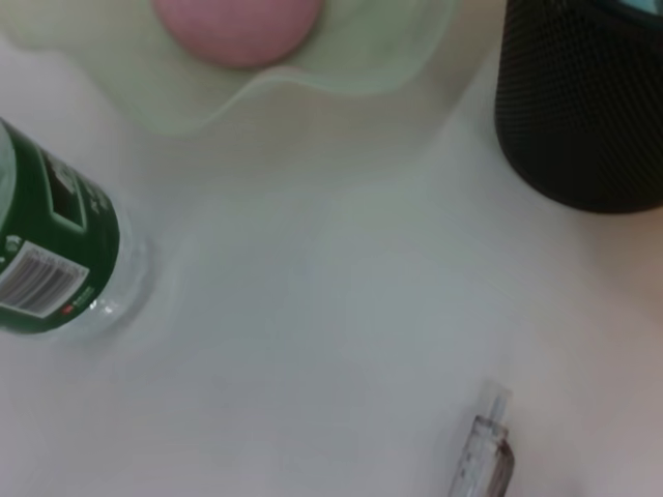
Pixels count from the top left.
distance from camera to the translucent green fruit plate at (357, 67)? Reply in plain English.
The picture puts the translucent green fruit plate at (357, 67) at a depth of 25.1 centimeters.
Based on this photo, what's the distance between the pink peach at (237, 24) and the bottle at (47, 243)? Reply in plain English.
The distance separating the pink peach at (237, 24) and the bottle at (47, 243) is roughly 10.6 centimeters.
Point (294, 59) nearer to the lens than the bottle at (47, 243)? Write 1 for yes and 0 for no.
0
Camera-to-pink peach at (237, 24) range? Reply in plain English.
The pink peach at (237, 24) has a depth from the camera of 23.0 centimeters.
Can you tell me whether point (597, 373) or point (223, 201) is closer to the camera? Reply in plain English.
Of the two, point (597, 373) and point (223, 201), the one nearest the camera is point (597, 373).
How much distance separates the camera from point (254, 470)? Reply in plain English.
The z-distance from the camera to point (254, 470) is 21.2 centimeters.
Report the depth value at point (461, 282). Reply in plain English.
The depth of point (461, 282) is 21.9 centimeters.
